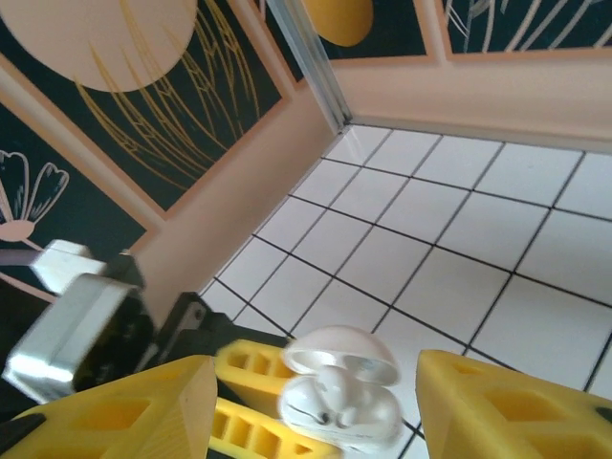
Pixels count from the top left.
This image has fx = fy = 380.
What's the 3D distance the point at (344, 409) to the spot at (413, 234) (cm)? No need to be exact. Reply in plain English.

Somewhere around 41 cm.

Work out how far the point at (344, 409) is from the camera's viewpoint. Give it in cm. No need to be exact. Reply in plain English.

Roughly 13 cm.

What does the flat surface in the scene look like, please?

White square tiles with dark grout lines.

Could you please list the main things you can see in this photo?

Yellow gripper fingers, a rounded white object, a silver and black mechanical part, white tiles and patterned panels.

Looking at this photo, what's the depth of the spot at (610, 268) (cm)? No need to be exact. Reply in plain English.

It's 38 cm away.

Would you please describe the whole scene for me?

Yellow gripper parts appear along the bottom of the view, with a rounded, glossy white object between them. Beyond them is a white tiled surface with dark grout lines. Around it are peach-coloured borders and dark panels decorated with plant-like drawings and round shapes.

